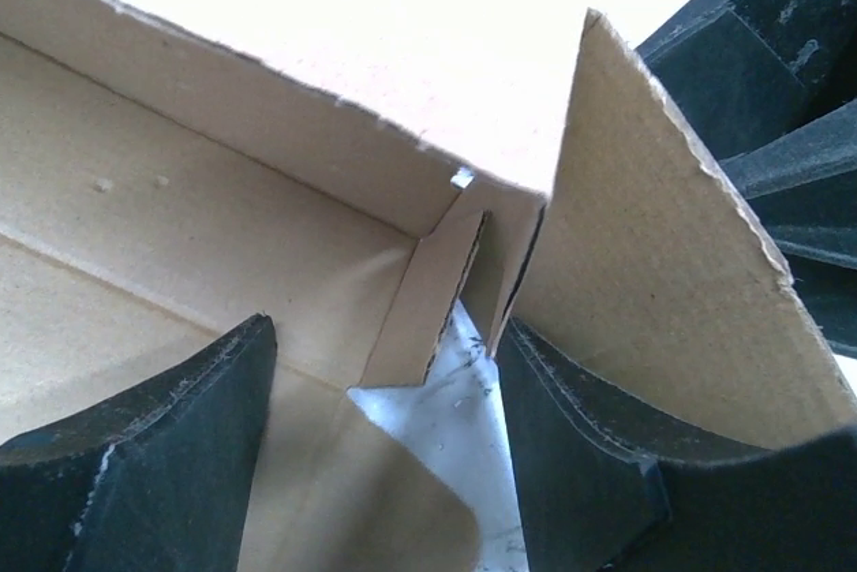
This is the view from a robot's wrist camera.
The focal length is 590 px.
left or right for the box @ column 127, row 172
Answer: left
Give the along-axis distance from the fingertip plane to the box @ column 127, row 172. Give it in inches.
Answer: ~1.5 inches
